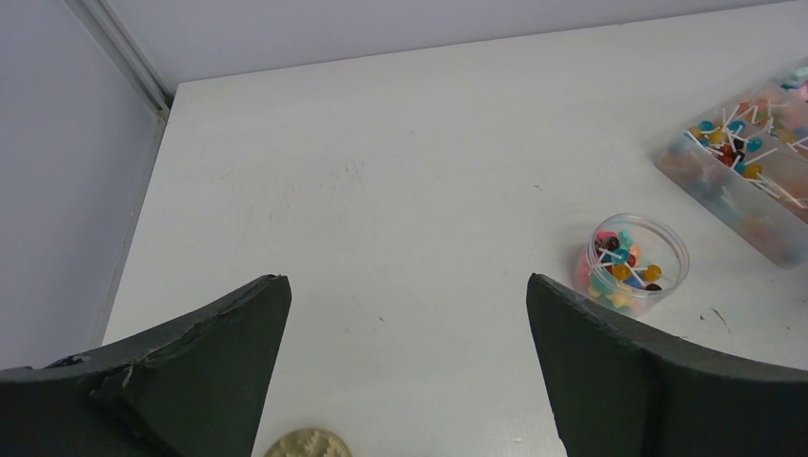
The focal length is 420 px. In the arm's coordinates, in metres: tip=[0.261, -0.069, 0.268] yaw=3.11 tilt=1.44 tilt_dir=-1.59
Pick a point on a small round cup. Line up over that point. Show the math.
Small round cup: pixel (632, 264)
Where the gripper would land: (426, 406)
Offset right in the picture ≈ 0.191 m
Offset up in the picture ≈ 0.113 m
Picture right, in the arm's axes = (cos(yaw), sin(yaw)) = (cos(3.11), sin(3.11)) = (-1.000, 0.032)
Picture up, in the arm's axes = (-sin(yaw), cos(yaw)) = (-0.032, -1.000)
Move = offset right × picture right + offset up × picture up = 0.191 × (-1.000, 0.032) + 0.113 × (-0.032, -1.000) = (-0.195, -0.107) m
Goal = tip + move = (0.261, -0.069) + (-0.195, -0.107) = (0.066, -0.176) m
Distance to move = √((-0.195)² + (-0.107)²) = 0.222 m
Already lined up (within 0.02 m)? 0.222 ≥ 0.02, so no
